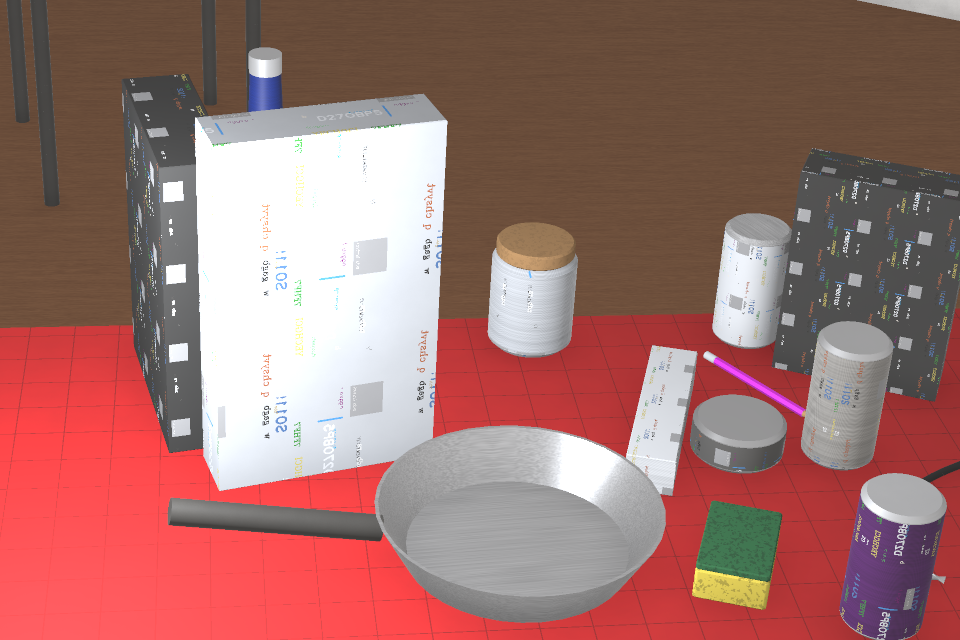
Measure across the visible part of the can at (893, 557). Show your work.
True size ≈ 6.4 cm
Edge pixels: (850, 549), (934, 565)
Size in the image = √((934 - 850)² + (565 - 549)²) = 86 px
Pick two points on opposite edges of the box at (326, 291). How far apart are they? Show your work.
True size ≈ 20.2 cm
Edge pixels: (199, 295), (439, 289)
Size in the image = √((439 - 199)² + (295 - 289)²) = 240 px
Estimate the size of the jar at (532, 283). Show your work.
True size ≈ 13.0 cm
Edge pixels: (528, 357), (537, 223)
Size in the image = √((537 - 528)² + (357 - 223)²) = 134 px
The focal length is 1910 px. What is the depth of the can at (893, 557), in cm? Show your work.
Depth = focal length · true size / size in the image = 1910 · 6.4 / 86 = 142.1 cm
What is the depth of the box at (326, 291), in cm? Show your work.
Depth = focal length · true size / size in the image = 1910 · 20.2 / 240 = 160.8 cm
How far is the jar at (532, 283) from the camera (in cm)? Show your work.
Depth = focal length · true size / size in the image = 1910 · 13.0 / 134 = 185.3 cm
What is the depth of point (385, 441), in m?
1.68
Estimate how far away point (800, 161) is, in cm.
382.2
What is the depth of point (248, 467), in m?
1.64
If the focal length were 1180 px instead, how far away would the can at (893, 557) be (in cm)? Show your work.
Depth = focal length · true size / size in the image = 1180 · 6.4 / 86 = 87.8 cm
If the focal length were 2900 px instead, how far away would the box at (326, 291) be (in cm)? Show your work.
Depth = focal length · true size / size in the image = 2900 · 20.2 / 240 = 244.1 cm
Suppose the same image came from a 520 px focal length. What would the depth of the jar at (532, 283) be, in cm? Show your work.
Depth = focal length · true size / size in the image = 520 · 13.0 / 134 = 50.4 cm
